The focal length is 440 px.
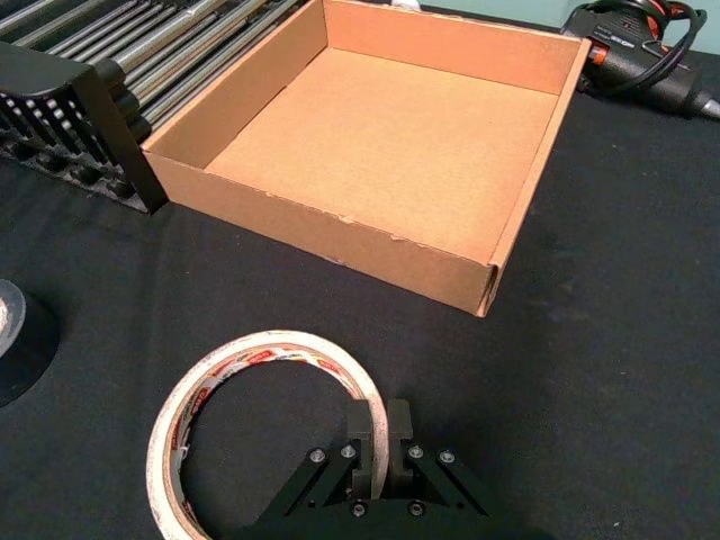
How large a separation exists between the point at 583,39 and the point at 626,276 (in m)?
0.160

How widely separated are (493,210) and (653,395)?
117 mm

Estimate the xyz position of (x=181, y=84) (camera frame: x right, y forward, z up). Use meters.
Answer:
(-0.106, 0.257, 0.112)

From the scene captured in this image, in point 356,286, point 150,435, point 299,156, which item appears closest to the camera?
point 150,435

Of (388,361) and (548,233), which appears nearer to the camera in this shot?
(388,361)

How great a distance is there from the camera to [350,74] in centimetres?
33.6

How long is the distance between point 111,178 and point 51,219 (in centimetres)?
4.8

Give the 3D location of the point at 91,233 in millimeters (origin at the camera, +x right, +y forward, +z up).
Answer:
(-159, 258, 25)

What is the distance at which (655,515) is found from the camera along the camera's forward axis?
157 millimetres

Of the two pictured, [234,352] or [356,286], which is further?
[356,286]

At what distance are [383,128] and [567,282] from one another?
155 mm

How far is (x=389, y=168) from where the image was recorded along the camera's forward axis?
0.271 m

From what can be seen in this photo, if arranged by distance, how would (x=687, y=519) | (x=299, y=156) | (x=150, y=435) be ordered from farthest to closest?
(x=299, y=156) → (x=150, y=435) → (x=687, y=519)

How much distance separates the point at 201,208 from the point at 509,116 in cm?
20.6

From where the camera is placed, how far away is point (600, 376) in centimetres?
18.8

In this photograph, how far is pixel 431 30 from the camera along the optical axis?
12.41 inches

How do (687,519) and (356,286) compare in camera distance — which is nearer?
(687,519)

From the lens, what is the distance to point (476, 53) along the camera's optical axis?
1.021 feet

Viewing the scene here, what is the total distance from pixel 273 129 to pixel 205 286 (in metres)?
0.129

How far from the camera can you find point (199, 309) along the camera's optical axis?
0.221 metres

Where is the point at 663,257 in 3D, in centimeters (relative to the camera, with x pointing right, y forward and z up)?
(15.2, 22.2, 1.0)

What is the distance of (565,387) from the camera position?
0.186 m

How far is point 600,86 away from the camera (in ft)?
0.975
